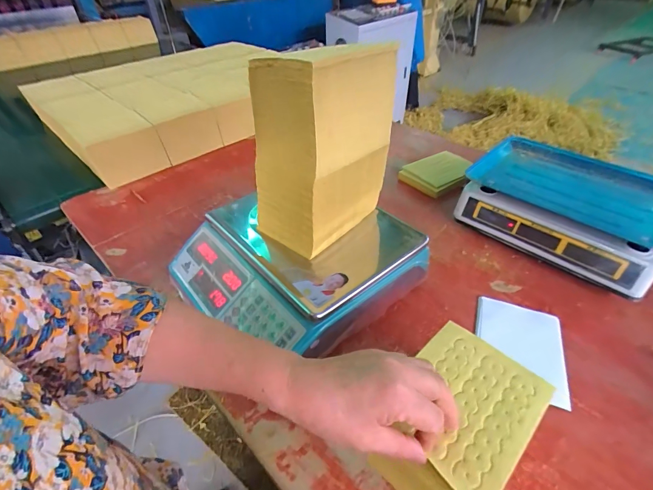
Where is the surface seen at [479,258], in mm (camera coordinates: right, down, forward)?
(285, 25, 652)

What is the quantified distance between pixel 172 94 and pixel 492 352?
989mm

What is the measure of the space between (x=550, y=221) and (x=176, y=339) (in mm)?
603

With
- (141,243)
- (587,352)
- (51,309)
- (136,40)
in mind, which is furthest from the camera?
(136,40)

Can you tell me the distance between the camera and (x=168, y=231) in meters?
0.720

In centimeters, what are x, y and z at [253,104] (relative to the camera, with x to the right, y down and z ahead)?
(-9.2, -17.9, 44.4)

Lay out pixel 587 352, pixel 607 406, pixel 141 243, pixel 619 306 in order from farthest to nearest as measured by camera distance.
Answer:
pixel 141 243, pixel 619 306, pixel 587 352, pixel 607 406

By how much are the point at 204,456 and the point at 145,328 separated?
3.709 feet

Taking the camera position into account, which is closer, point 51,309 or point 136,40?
point 51,309

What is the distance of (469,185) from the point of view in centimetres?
68.3

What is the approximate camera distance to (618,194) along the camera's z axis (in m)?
0.632

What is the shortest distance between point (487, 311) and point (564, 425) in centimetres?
17.6

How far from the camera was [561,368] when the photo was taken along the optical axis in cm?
46.7

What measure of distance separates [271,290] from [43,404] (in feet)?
0.951

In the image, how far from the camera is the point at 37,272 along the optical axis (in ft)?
0.900

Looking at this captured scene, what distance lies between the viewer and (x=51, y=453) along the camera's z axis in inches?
7.40

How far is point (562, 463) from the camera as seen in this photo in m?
0.389

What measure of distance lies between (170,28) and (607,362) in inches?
91.60

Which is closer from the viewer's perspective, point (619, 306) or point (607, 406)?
point (607, 406)

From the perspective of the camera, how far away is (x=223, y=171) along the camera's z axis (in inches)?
35.26

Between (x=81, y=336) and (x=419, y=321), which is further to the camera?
(x=419, y=321)

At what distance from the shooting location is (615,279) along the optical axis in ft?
1.806

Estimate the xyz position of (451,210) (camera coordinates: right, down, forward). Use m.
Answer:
(0.264, -0.073, 0.743)
